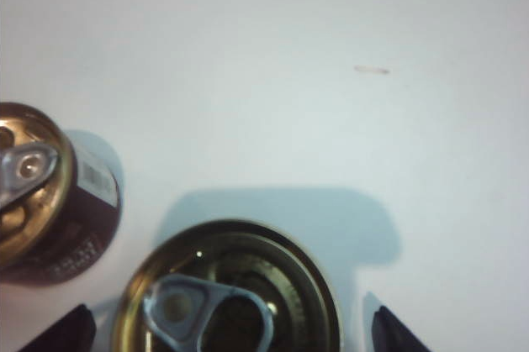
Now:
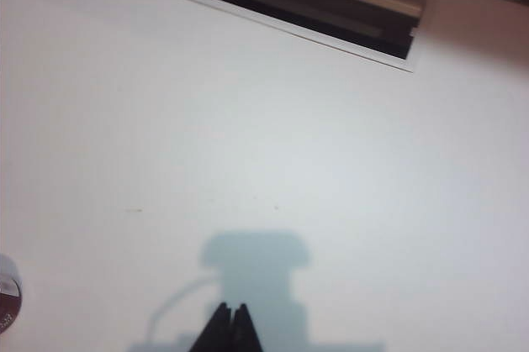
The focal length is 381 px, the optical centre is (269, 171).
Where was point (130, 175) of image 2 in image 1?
[353, 4]
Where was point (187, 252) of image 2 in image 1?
[497, 181]
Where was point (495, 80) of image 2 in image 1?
out of view
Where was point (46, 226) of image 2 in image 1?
[181, 79]
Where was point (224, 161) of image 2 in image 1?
out of view
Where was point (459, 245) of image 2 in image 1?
out of view
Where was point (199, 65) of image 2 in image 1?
out of view
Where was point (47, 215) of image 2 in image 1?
[184, 59]
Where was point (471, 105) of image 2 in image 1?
out of view
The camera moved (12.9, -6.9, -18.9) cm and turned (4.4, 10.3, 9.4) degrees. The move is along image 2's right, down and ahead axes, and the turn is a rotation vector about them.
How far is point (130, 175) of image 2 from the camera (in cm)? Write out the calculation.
Match in image 1: (353, 4)
Lens distortion: small
Corrected for the turn = (353, 4) rotated by (-4.4, -10.3, -9.4) degrees = (257, 35)
Disparity in y = 35 − 175 = -140 px
Pixels from centre = 35 − 171 = -136 px
Depth = (focal length × move down − pixels from centre × move ahead) ÷ disparity = (381 × (-6.9) − (-136) × (-18.9)) ÷ (-140) = (-2628.9 − 2570.4) ÷ (-140) = -5199.3 ÷ (-140) = 37.1 cm
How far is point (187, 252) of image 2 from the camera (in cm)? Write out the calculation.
Match in image 1: (497, 181)
Lens distortion: small
Corrected for the turn = (497, 181) rotated by (-4.4, -10.3, -9.4) degrees = (414, 179)
Disparity in x = 414 − 187 = 227 px
Pixels from centre = 414 − 269 = 145 px
Depth = (focal length × move right − pixels from centre × move ahead) ÷ disparity = (381 × 12.9 − 145 × (-18.9)) ÷ 227 = (4914.9 − (-2740.5)) ÷ 227 = 7655.4 ÷ 227 = 33.7 cm
